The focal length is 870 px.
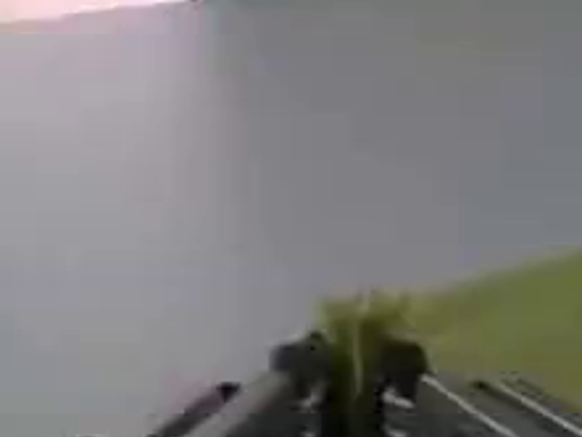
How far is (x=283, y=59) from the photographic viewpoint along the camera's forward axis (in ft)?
1.278

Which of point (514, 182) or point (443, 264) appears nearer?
point (443, 264)

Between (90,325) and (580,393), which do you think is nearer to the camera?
(580,393)

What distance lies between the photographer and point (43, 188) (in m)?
0.313

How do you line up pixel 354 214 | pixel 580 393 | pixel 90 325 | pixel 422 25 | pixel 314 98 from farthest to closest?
pixel 422 25 → pixel 314 98 → pixel 354 214 → pixel 90 325 → pixel 580 393

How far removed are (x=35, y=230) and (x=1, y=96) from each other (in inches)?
4.59

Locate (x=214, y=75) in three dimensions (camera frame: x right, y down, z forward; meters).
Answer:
(-0.034, -0.064, 0.382)

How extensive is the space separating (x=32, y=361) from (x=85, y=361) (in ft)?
0.048

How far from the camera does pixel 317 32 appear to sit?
413mm

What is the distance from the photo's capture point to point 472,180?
0.963 feet

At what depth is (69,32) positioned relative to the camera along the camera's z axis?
44.1cm

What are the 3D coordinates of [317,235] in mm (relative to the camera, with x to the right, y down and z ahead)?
(8, 5, 274)

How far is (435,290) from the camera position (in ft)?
0.807

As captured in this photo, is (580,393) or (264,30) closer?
(580,393)

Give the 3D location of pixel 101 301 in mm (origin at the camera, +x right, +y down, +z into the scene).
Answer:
(-55, 24, 256)

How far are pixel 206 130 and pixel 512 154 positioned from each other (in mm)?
117

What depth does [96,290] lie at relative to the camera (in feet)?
0.853

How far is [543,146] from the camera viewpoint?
308 mm

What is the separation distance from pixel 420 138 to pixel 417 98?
0.033 meters

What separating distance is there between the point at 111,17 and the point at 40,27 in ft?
0.123

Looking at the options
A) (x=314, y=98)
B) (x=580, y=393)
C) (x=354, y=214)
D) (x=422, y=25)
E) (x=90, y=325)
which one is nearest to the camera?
(x=580, y=393)

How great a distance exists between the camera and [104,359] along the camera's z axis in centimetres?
23.5

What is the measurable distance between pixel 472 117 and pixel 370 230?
82 mm
